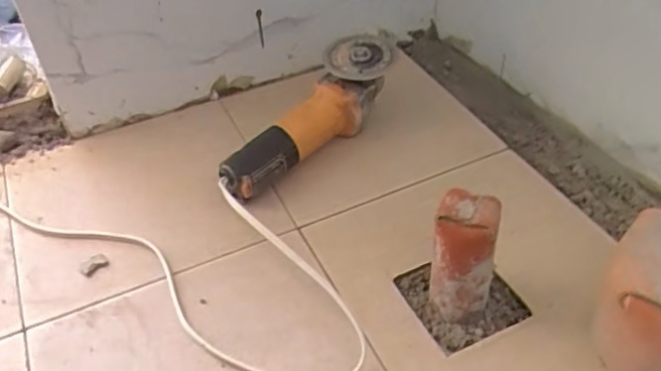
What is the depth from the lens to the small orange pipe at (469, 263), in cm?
56.8
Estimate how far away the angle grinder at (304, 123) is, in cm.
76.6
